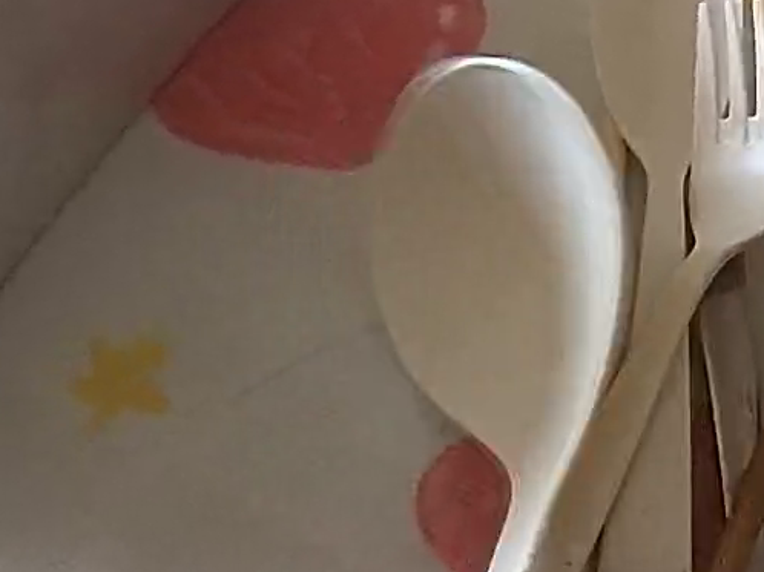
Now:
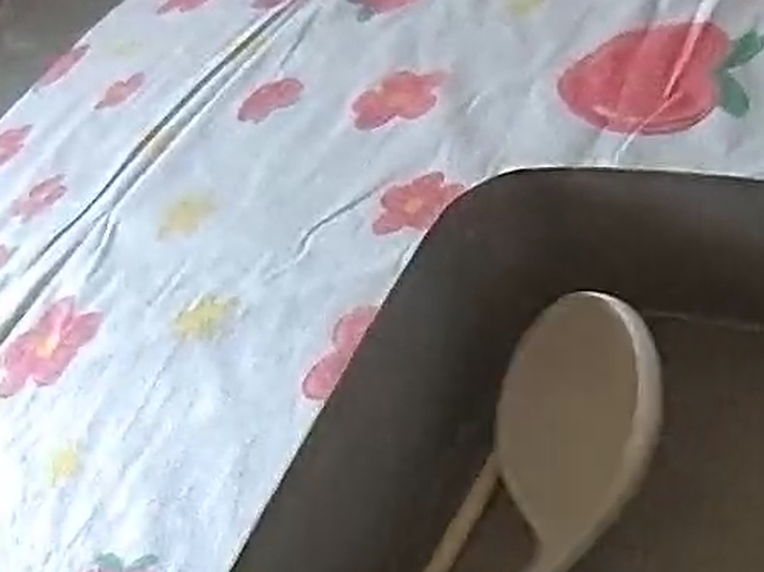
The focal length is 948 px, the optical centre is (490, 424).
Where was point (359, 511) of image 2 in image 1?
out of view
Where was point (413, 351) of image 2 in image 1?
out of view
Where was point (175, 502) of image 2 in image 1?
out of view
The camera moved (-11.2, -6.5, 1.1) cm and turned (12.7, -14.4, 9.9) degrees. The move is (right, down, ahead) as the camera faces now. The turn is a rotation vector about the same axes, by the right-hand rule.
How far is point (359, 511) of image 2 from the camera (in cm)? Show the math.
Match in image 1: out of view, so can't triangulate
Estimated depth ≈ 23.1 cm
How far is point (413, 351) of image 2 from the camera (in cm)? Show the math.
Match in image 1: out of view, so can't triangulate
Estimated depth ≈ 24.0 cm
